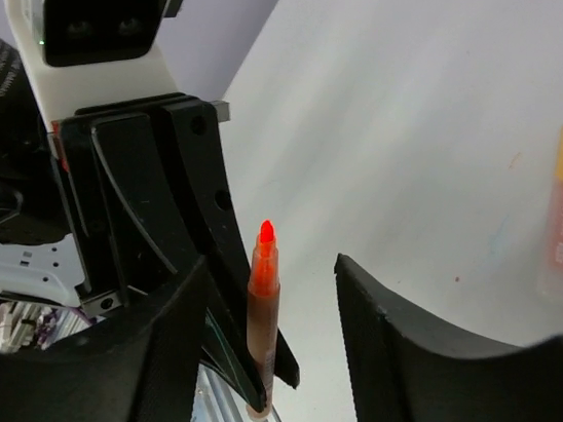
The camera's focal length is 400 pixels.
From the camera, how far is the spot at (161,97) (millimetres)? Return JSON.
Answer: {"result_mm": 175}
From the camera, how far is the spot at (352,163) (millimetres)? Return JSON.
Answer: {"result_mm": 418}
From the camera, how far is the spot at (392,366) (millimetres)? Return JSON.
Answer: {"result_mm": 80}
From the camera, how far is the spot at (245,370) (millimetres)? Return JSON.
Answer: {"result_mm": 148}
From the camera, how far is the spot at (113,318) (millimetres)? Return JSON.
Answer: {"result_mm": 90}
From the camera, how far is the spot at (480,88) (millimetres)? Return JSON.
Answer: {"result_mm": 335}
